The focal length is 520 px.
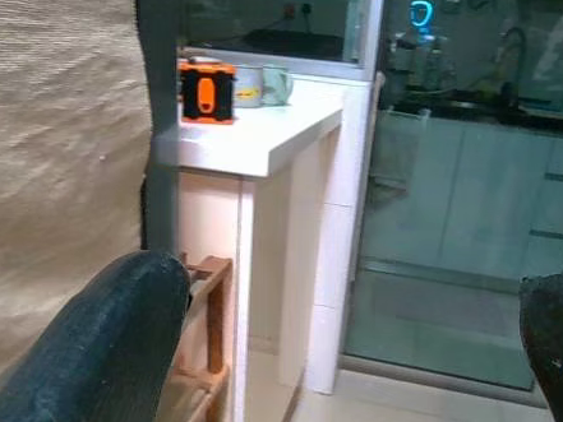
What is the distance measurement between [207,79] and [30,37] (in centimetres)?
49.2

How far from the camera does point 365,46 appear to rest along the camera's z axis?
115.8 cm

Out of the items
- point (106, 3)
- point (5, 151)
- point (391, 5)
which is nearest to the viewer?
point (5, 151)

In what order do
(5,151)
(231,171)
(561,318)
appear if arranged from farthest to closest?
(231,171)
(5,151)
(561,318)

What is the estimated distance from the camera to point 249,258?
749 millimetres

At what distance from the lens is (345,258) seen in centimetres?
127.7

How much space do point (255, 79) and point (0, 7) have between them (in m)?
0.75

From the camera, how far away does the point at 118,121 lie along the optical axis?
43.7 centimetres

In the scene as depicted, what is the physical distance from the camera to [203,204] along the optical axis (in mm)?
741

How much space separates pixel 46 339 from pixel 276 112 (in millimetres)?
936

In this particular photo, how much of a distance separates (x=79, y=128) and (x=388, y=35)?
0.95 meters

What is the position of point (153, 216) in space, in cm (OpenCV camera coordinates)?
(-12.9, 0.6, 53.9)

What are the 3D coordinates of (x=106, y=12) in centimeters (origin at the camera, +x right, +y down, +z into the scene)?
(-13.2, -15.1, 41.0)

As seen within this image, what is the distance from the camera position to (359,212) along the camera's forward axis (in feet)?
4.21

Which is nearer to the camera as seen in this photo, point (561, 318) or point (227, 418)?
point (561, 318)

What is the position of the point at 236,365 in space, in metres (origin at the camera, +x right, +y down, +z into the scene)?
(-0.069, 0.242, 0.807)

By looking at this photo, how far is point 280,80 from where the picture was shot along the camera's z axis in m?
1.10

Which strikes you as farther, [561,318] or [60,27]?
[60,27]

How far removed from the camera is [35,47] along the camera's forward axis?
340 millimetres

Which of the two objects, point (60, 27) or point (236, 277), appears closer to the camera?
point (60, 27)

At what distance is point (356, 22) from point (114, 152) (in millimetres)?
880

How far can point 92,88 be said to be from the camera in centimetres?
39.8

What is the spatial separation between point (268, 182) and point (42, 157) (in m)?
0.43
